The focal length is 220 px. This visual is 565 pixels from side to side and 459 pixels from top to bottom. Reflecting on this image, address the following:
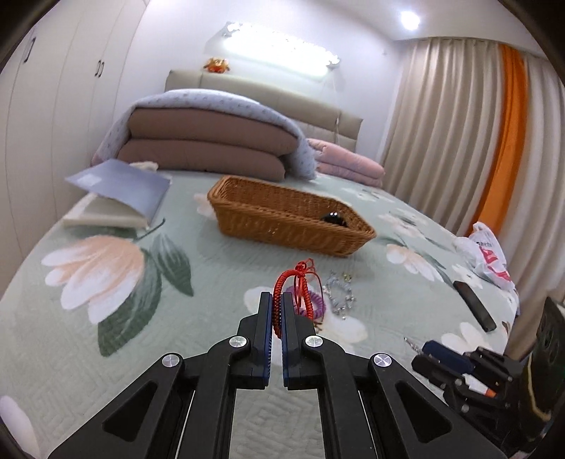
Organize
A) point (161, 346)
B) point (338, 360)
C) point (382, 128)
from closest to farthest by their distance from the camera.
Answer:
point (338, 360), point (161, 346), point (382, 128)

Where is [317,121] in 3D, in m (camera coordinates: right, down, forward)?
(0.364, -1.123, 1.792)

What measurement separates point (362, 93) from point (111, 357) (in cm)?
270.1

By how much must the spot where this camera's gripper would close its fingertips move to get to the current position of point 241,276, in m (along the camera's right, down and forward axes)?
(-0.047, 0.009, 0.142)

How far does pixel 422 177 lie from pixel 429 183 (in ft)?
0.285

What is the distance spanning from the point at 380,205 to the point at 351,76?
181.2cm

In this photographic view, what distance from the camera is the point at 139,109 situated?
0.498 meters

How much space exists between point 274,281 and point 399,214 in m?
0.905

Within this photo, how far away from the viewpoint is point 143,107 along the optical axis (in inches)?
19.84

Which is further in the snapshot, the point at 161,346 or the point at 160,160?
the point at 160,160

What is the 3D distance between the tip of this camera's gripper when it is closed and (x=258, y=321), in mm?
40

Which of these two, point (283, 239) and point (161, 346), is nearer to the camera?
point (161, 346)

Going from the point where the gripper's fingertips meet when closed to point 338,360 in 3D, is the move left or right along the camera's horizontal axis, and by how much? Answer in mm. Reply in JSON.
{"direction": "right", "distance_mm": 20}

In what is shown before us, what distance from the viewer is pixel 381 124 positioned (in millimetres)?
2134

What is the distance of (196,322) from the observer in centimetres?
19.1

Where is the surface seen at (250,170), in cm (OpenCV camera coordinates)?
(-10.1, -25.4, 75.0)

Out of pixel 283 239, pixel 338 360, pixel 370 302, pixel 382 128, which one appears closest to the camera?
pixel 338 360

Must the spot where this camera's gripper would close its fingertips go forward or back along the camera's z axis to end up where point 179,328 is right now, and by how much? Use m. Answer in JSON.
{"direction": "forward", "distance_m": 0.049}

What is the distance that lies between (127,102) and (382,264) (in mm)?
2191

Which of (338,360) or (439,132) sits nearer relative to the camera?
(338,360)

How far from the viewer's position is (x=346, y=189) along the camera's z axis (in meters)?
1.099

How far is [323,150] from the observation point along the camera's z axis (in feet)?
4.532

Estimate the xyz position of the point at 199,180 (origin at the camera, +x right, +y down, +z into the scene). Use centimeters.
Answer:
(-23.0, -17.9, 59.2)

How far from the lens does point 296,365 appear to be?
0.068 meters

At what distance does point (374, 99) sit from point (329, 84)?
1.988 ft

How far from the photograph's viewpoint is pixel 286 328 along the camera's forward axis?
3.46 inches

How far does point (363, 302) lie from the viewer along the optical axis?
0.282 meters
